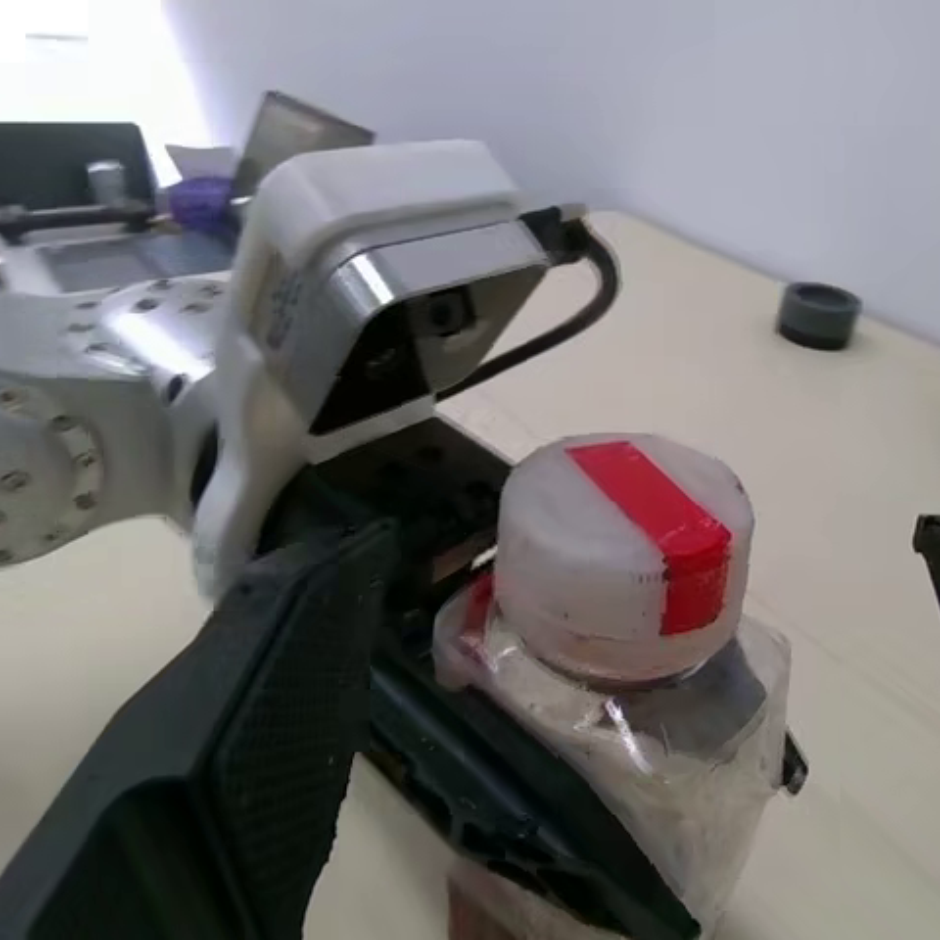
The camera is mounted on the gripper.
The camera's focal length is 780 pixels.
What does the white cap measure across, in inches? Answer in JSON.
Answer: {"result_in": 1.4}
How far off is the bottle near (604,631) from the white cap near (625,529), in inches? Answer in JSON.
Answer: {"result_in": 0.5}
For this image, determine the depth of the bottle. (Unit: inches) Answer in JSON.
Answer: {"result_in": 4.0}
